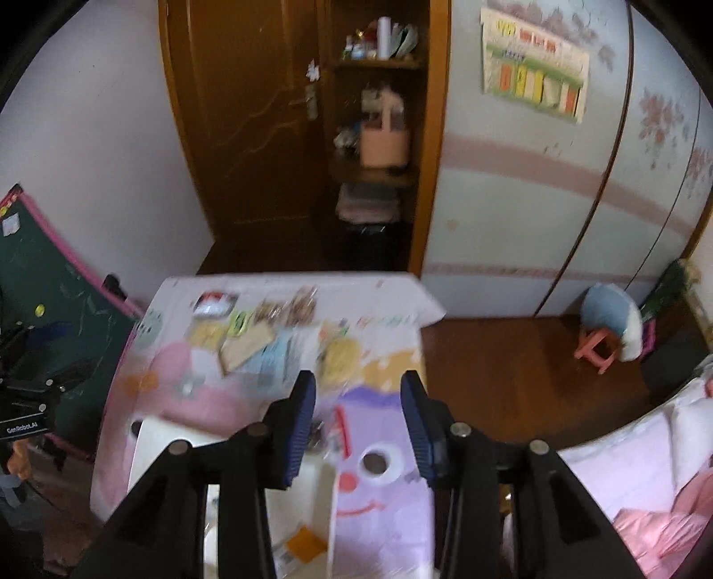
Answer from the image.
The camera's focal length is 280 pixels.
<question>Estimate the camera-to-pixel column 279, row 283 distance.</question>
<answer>Around 60.1 cm.</answer>
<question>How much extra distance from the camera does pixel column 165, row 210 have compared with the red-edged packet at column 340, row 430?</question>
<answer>Around 75.5 cm.</answer>
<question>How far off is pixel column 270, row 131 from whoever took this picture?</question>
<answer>Around 117.5 cm.</answer>
